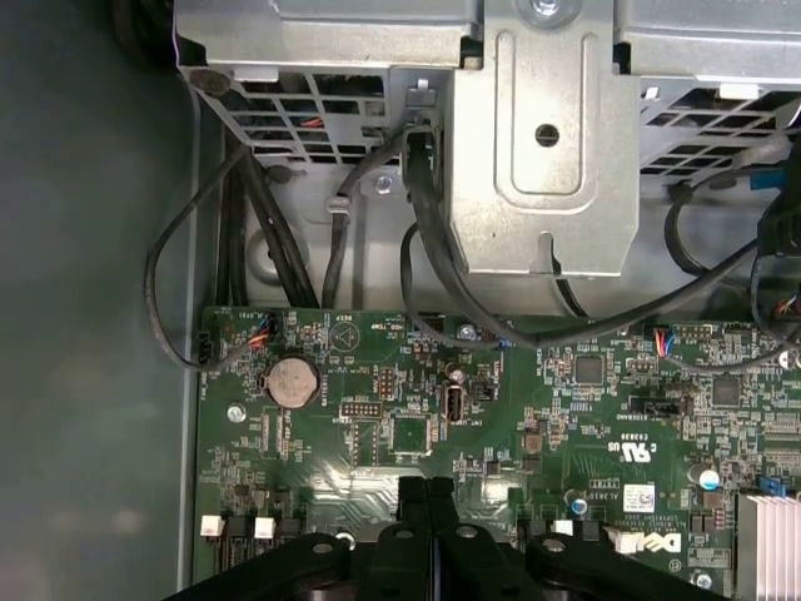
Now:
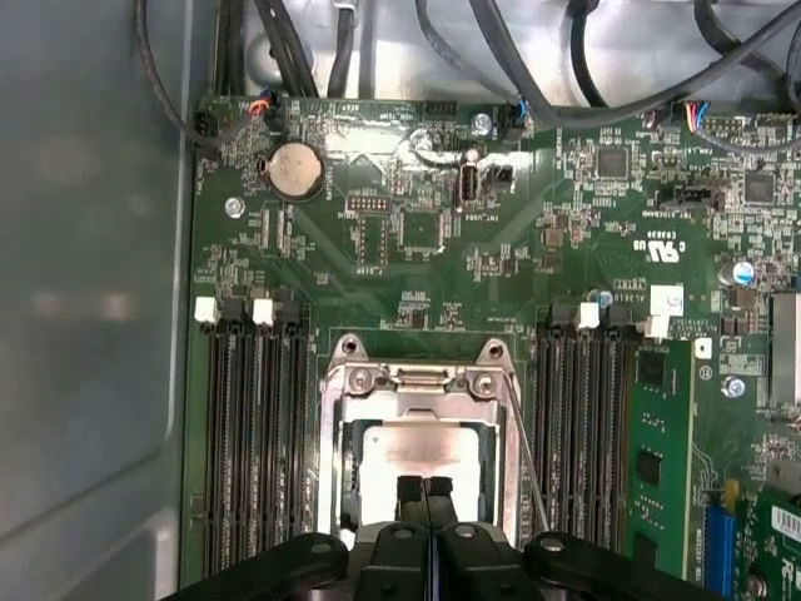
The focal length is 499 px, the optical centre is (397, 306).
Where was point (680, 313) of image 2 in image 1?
[651, 510]
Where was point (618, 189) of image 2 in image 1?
[595, 394]
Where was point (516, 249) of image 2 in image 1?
[498, 452]
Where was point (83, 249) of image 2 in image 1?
[101, 535]
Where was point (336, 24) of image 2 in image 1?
[330, 220]
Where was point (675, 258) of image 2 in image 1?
[647, 458]
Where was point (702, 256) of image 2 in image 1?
[672, 456]
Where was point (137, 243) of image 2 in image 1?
[147, 485]
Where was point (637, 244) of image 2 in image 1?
[612, 446]
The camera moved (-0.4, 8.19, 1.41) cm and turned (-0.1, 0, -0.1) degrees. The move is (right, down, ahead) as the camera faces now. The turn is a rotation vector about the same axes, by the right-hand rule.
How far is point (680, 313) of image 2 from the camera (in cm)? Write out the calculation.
Match in image 1: (651, 510)
Lens distortion: small
Without the rotation = (651, 510) rotated by (0.1, 0, 0.1) degrees = (650, 509)
Parallax in y = 509 - 313 = 196 px
Pixels from centre = 509 - 306 = 203 px
Depth = (focal length * move down - pixels from centre * move ahead) / parallax = (499 * 8.19 - 203 * 1.41) / 196 = (4086.81 - 286.23) / 196 = 3800.58 / 196 = 19.4 cm
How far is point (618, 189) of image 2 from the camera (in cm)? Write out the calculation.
Match in image 1: (595, 394)
Lens distortion: small
Without the rotation = (595, 394) rotated by (0.1, 0, 0.1) degrees = (595, 393)
Parallax in y = 393 - 189 = 204 px
Pixels from centre = 393 - 306 = 87 px
Depth = (focal length * move down - pixels from centre * move ahead) / parallax = (499 * 8.19 - 87 * 1.41) / 204 = (4086.81 - 122.67) / 204 = 3964.14 / 204 = 19.4 cm
